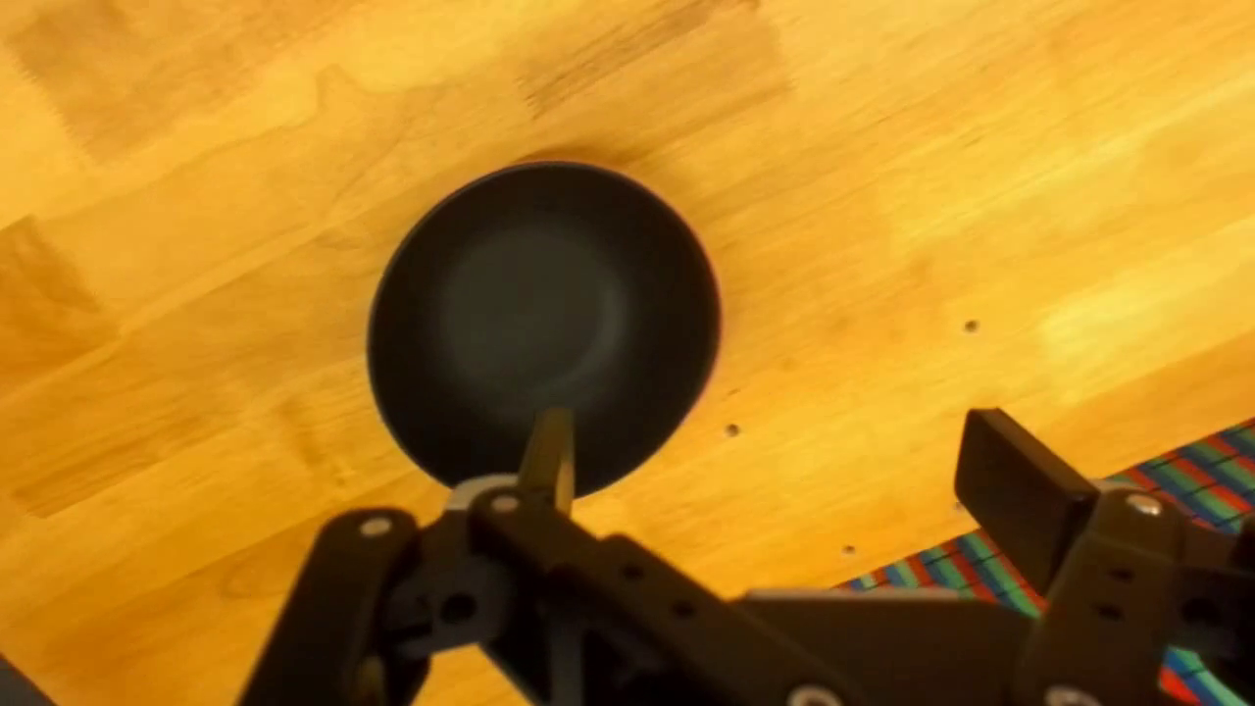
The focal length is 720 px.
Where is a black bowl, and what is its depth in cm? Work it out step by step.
Position in the image: (539, 305)
Edges: (370, 312), (718, 343)
Size in pixels = √((718 − 370)² + (343 − 312)²) = 349 px
Real size ≈ 18.3 cm
Depth = focal length × real size ÷ size in pixels = 720 × 18.3 ÷ 349 = 37.8 cm
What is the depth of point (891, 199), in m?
0.415
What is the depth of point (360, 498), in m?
0.472
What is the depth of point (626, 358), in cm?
41.8
